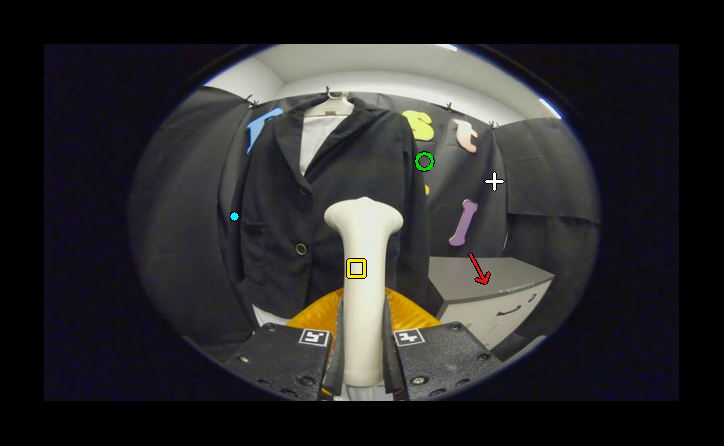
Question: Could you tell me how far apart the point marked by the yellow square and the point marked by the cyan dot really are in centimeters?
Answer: 35.9 cm

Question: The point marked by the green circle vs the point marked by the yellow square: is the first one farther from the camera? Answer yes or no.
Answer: yes

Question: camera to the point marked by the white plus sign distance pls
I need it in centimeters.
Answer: 73.6 cm

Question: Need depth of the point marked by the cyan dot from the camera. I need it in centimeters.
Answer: 28.9 cm

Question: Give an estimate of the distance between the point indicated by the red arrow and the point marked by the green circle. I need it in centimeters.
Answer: 68.7 cm

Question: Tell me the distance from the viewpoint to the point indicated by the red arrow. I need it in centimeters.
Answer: 27.4 cm

